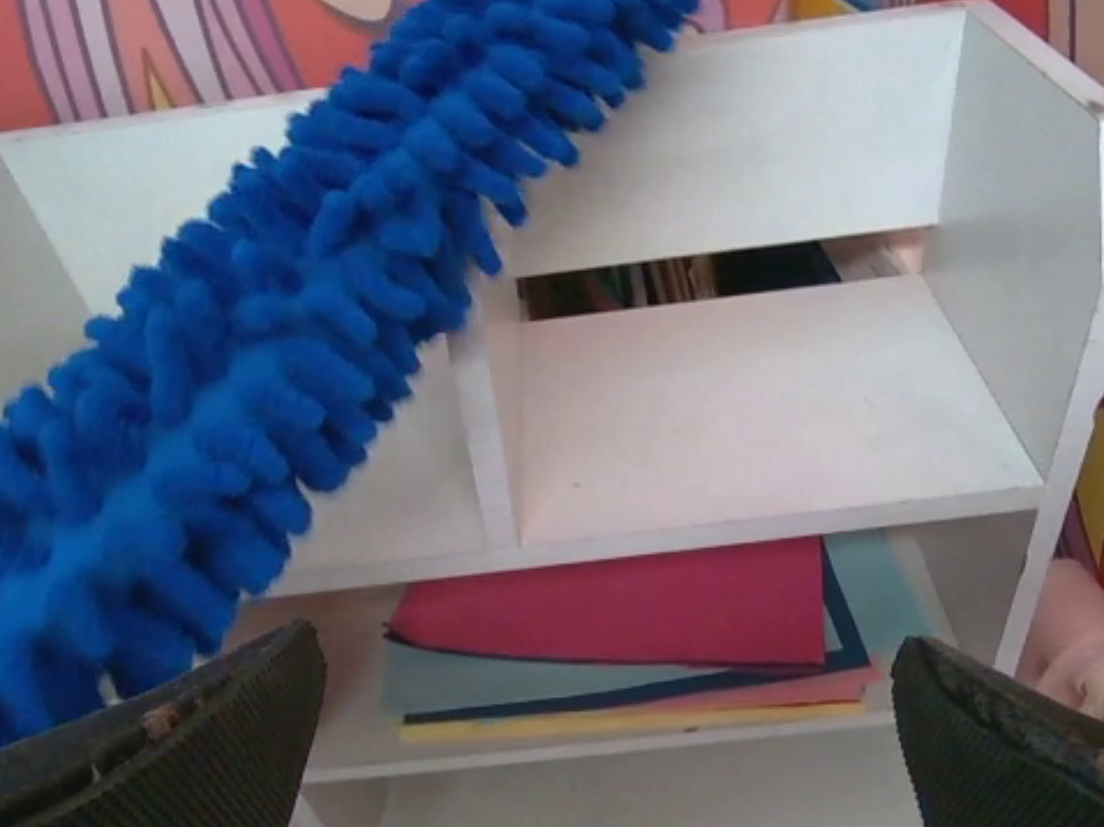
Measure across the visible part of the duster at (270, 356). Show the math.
True size ≈ 6.7 cm
Edge pixels: (164, 245), (366, 457)
Size in the image = sqrt((366 - 164)^2 + (457 - 245)^2) = 293 px
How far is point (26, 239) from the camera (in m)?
0.35
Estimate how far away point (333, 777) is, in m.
0.41
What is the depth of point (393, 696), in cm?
41.7
